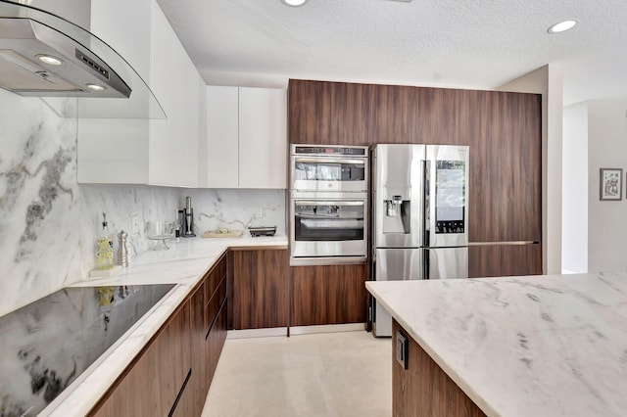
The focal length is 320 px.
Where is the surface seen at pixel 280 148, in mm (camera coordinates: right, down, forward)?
(-324, -595, 3131)

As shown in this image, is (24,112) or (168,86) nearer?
(24,112)

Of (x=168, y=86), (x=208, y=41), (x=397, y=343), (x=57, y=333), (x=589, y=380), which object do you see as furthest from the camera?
(x=208, y=41)

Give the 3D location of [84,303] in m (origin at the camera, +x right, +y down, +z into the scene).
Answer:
(-0.89, 0.37, 1.23)

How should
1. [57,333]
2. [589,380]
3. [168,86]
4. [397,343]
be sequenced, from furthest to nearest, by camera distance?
[168,86] → [397,343] → [57,333] → [589,380]

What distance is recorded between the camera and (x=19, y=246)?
3.90ft

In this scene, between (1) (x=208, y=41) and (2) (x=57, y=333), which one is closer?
(2) (x=57, y=333)

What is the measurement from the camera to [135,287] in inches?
56.4

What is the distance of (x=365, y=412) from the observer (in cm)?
190

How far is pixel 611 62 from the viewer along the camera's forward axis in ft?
10.6

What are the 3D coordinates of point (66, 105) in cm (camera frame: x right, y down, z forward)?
(-111, -46, 142)

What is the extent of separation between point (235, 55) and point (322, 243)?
196 centimetres

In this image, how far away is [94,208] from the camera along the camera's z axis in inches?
66.7

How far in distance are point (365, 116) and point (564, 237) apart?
420 cm

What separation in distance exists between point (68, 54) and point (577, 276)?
2.18 m

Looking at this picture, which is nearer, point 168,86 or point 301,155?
point 168,86

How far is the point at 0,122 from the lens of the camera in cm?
111

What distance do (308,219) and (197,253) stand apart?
100 cm

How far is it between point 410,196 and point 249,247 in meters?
1.52

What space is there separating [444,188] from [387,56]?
1.37 m

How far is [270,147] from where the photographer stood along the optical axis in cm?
312

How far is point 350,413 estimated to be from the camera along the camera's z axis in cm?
190

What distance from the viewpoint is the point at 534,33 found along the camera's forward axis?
2.63 m
